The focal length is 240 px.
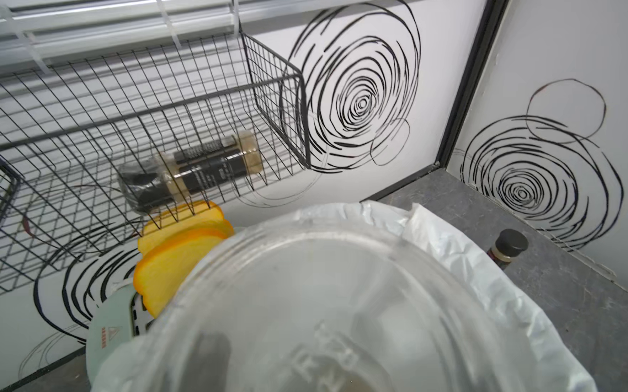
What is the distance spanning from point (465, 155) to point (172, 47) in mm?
710

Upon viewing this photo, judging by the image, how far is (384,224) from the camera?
20.9cm

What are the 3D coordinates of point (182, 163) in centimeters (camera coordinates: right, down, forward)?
(-10.6, -2.4, 19.6)

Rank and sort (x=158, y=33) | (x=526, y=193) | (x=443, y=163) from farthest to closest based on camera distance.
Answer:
1. (x=443, y=163)
2. (x=526, y=193)
3. (x=158, y=33)

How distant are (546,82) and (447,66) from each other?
185 mm

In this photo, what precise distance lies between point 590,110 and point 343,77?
45.4cm

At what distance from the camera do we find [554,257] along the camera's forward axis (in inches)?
18.42

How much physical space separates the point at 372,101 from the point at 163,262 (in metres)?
0.433

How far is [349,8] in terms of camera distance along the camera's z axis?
35.5 cm

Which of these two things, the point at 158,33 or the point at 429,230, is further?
the point at 158,33

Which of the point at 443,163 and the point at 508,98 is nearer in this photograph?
the point at 508,98

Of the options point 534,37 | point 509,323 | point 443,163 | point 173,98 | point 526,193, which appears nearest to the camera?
point 509,323

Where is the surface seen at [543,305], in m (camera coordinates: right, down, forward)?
(0.412, 0.183, 0.411)

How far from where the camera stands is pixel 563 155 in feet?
1.531

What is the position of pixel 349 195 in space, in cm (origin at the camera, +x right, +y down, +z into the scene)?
(9.2, 0.0, 60.7)

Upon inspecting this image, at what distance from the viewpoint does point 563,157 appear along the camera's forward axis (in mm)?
468

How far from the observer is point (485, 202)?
0.580 metres

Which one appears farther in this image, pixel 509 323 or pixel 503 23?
pixel 503 23

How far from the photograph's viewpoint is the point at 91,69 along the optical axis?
24.1 centimetres

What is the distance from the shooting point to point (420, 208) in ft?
0.670

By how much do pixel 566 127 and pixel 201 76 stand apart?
65.3 cm

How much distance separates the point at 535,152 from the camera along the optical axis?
508mm

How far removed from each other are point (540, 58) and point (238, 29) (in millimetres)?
565
